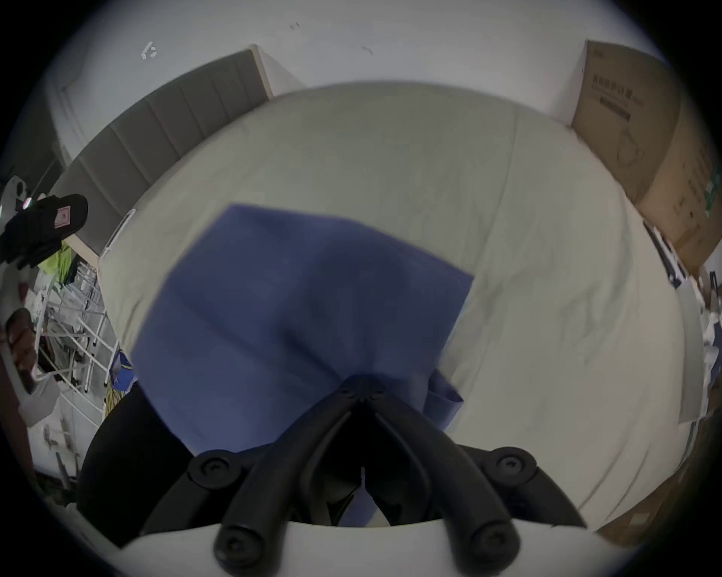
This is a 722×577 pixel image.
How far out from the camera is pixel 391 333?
0.443 ft

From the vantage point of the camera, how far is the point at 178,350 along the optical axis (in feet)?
0.48

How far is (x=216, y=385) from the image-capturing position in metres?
0.13

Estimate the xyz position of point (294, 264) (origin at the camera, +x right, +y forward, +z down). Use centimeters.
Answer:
(-5.5, 17.1, -2.0)

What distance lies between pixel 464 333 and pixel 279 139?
1.462 feet

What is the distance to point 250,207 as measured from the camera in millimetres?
229

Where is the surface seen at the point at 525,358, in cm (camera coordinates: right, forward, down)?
(11.6, 11.7, 4.9)

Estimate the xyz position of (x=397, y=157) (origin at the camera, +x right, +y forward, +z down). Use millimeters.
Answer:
(48, 242, -171)

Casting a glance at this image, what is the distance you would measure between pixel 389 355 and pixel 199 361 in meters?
0.15

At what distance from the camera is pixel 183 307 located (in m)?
0.17

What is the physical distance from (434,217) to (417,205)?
22 mm

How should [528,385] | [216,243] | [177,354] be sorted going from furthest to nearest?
1. [216,243]
2. [177,354]
3. [528,385]

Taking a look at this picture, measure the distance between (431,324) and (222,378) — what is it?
0.16 m

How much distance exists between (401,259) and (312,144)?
279 mm

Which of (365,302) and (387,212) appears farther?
(387,212)

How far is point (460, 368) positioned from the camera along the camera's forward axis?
0.402ft

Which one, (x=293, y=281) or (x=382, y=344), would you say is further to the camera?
(x=293, y=281)

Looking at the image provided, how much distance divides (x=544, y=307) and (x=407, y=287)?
0.386 feet

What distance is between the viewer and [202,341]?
149 mm

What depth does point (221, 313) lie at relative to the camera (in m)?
0.16

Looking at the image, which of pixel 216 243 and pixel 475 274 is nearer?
pixel 475 274

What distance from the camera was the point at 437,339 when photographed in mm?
132

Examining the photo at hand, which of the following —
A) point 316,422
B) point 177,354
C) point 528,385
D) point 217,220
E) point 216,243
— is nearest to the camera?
point 316,422
